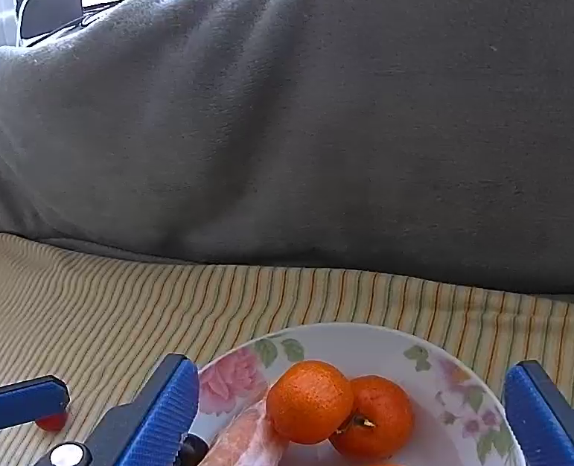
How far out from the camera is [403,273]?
0.912 ft

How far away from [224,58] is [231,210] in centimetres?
10.8

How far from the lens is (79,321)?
33.2 centimetres

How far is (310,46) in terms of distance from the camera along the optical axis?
20.4 cm

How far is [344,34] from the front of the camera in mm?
195

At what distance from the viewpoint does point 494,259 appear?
0.242m

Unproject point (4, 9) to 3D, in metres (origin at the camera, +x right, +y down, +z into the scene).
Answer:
(-0.281, -0.213, 0.343)

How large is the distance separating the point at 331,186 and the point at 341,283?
61mm

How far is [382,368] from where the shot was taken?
0.711 feet

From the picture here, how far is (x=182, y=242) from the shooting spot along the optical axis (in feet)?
1.119

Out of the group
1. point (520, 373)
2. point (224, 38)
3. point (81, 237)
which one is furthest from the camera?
point (81, 237)

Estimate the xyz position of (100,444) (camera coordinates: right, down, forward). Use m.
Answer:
(-0.039, 0.041, 0.080)

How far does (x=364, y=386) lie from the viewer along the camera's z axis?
0.194 m

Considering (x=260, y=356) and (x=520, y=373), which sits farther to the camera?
(x=260, y=356)

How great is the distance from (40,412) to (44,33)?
337 mm

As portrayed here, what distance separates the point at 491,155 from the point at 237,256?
186 millimetres

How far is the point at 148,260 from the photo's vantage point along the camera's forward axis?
37.3 centimetres

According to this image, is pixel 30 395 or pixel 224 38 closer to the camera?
pixel 30 395

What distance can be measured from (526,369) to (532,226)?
0.144m

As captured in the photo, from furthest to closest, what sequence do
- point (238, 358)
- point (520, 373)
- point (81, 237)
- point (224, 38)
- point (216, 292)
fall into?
point (81, 237), point (216, 292), point (238, 358), point (224, 38), point (520, 373)

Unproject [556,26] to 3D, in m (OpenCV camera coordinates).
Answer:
(0.109, -0.088, 0.152)

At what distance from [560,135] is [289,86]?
133 millimetres
